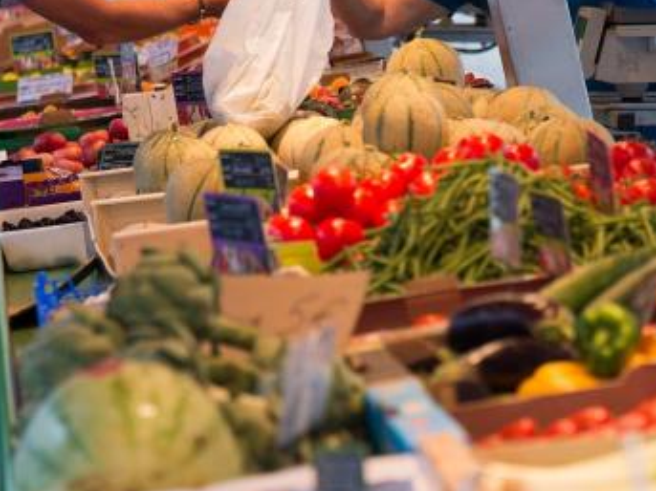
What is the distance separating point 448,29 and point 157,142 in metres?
3.15

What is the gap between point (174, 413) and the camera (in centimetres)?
163

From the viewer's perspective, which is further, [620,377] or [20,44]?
[20,44]

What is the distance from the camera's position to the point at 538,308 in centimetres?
219

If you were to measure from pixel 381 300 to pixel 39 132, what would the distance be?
2963 mm

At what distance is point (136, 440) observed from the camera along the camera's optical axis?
159cm

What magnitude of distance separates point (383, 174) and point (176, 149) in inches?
20.4

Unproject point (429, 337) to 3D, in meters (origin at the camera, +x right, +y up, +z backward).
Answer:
(0.14, -0.13, -2.17)

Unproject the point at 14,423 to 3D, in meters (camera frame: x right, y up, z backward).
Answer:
(-0.40, -0.23, -2.01)

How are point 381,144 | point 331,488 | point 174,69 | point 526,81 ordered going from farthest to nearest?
point 174,69 → point 526,81 → point 381,144 → point 331,488

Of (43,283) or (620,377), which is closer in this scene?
(620,377)

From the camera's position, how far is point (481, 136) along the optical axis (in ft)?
9.81

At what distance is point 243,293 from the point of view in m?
2.06

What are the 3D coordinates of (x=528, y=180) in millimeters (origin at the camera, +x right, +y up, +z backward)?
(347, 112, -2667)

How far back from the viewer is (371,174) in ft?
9.93

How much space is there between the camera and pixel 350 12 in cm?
453

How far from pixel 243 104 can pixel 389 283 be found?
127 centimetres

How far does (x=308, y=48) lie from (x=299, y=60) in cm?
4

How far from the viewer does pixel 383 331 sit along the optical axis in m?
2.29

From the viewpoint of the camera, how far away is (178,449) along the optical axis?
1606mm

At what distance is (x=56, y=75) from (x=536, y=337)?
12.1 ft

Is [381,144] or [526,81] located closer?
[381,144]

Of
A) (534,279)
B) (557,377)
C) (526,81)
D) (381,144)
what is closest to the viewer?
(557,377)
